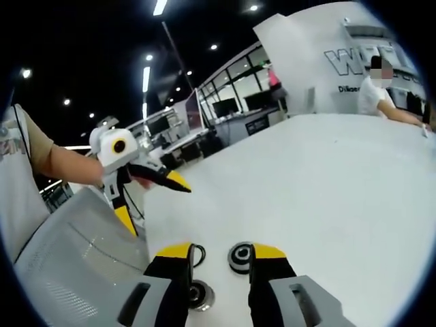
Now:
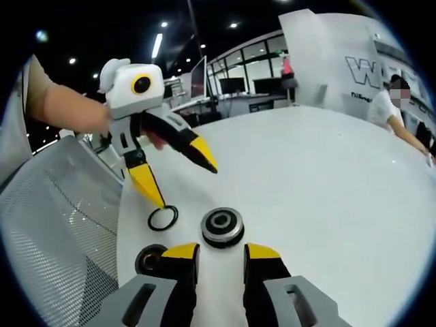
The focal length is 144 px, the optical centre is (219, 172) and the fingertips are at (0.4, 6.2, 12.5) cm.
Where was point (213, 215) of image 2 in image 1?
[237, 249]
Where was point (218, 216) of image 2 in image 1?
[240, 250]
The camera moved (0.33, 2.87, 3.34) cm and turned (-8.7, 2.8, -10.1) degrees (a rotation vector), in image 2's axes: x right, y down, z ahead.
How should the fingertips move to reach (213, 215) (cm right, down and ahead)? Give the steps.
In image 1: (237, 249)
Lens distortion: too large to triangulate
Estimated depth ≈ 14.5 cm
Right of the camera = (x − centre x) × depth ÷ focal length = (213 − 219) × 14.5 ÷ 144 = -0.6 cm
Down from the camera = (y − centre y) × depth ÷ focal length = (215 − 172) × 14.5 ÷ 144 = 4.3 cm
From the fingertips = (right, down, depth) − fingertips = (-0.6, 4.3, 14.5) − (0.4, 6.2, 12.5) = (-1.0, -1.9, 2.0) cm
Would the fingertips close on that exact spot? no
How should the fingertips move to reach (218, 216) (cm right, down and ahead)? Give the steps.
In image 1: (240, 250)
Lens distortion: too large to triangulate
Estimated depth ≈ 14.1 cm
Right of the camera = (x − centre x) × depth ÷ focal length = (218 − 219) × 14.1 ÷ 144 = -0.1 cm
Down from the camera = (y − centre y) × depth ÷ focal length = (216 − 172) × 14.1 ÷ 144 = 4.3 cm
From the fingertips = (right, down, depth) − fingertips = (-0.1, 4.3, 14.1) − (0.4, 6.2, 12.5) = (-0.5, -1.9, 1.6) cm
Would the fingertips close on that exact spot? no
